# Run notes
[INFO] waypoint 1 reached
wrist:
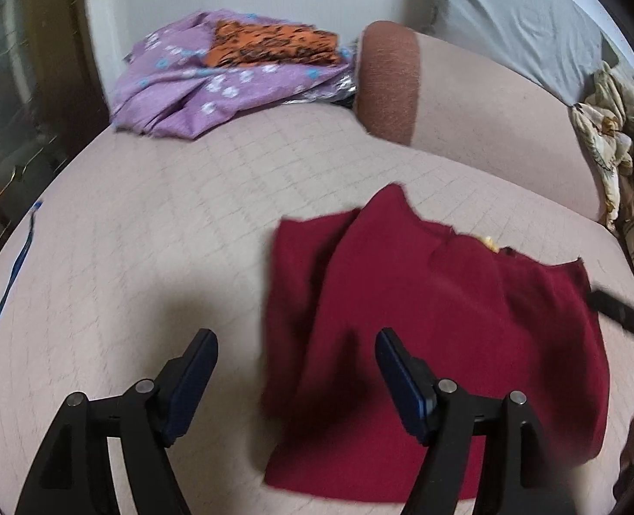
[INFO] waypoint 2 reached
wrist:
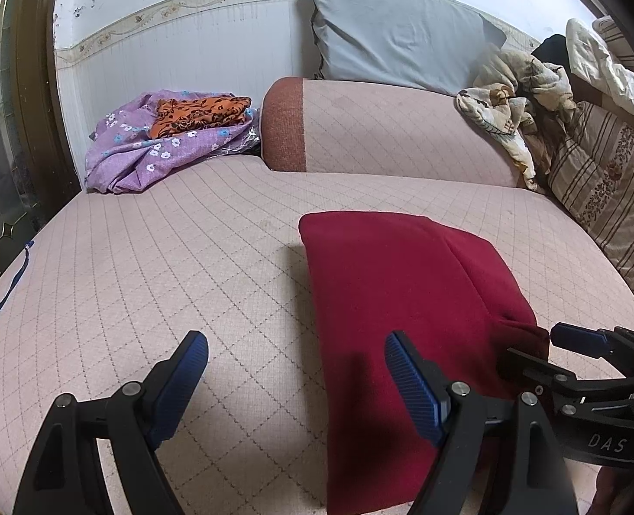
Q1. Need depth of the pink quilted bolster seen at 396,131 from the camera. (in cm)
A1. I'd say 54.0 centimeters.

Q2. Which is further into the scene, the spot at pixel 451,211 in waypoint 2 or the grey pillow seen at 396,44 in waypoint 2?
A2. I'd go with the grey pillow seen at 396,44 in waypoint 2.

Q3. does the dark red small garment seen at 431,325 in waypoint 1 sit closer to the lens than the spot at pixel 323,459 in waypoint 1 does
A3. No

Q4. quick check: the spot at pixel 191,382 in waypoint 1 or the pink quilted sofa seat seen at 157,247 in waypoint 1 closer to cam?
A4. It's the spot at pixel 191,382 in waypoint 1.

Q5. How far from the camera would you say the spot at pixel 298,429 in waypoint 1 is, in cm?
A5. Around 11.6 centimeters.

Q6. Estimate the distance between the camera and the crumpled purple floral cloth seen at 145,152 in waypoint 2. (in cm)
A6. The depth is 46.6 centimeters.

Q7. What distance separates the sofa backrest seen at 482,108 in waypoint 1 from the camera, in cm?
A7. 35.0 centimeters.

